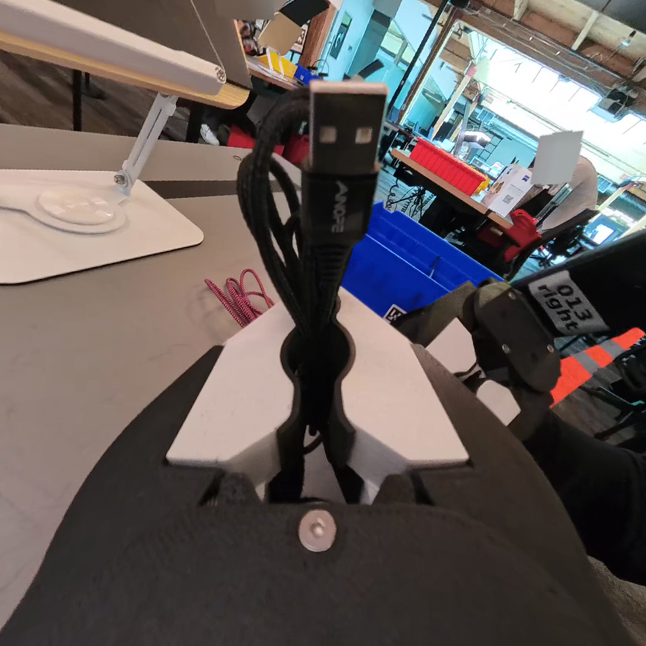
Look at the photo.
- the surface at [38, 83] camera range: 2.053 metres
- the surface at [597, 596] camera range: 0.047 metres
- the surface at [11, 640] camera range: 0.042 metres
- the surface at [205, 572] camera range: 0.045 metres
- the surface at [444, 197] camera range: 1.663 metres
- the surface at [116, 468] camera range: 0.062 metres
